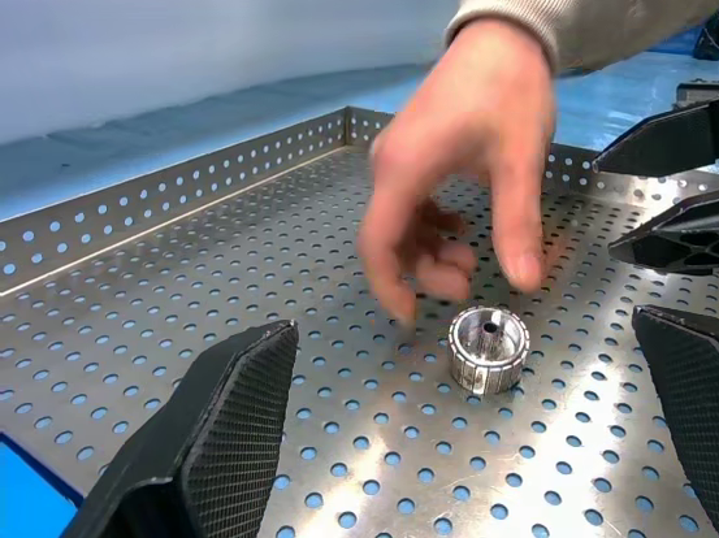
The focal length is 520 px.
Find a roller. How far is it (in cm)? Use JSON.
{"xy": [488, 348], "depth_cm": 23.9}
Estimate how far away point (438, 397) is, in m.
0.23
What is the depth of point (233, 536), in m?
0.07
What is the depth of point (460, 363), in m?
0.23
